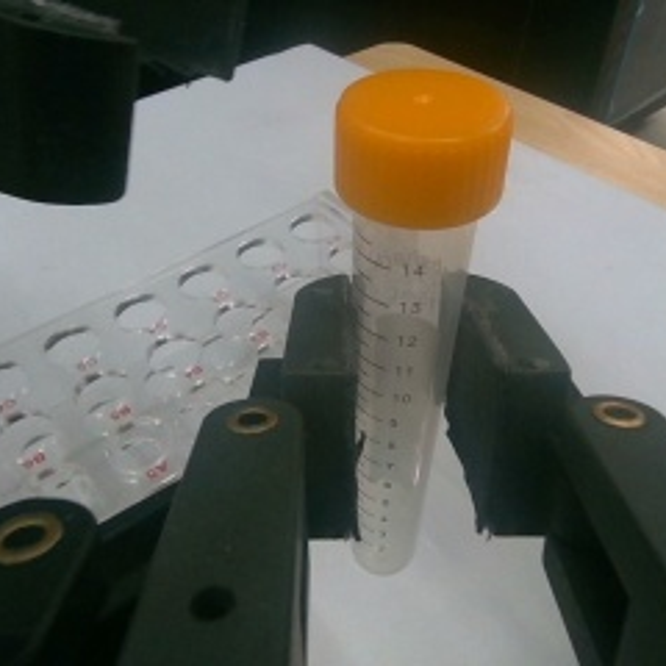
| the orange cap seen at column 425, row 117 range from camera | 6.0cm |
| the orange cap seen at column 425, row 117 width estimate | 1.7cm |
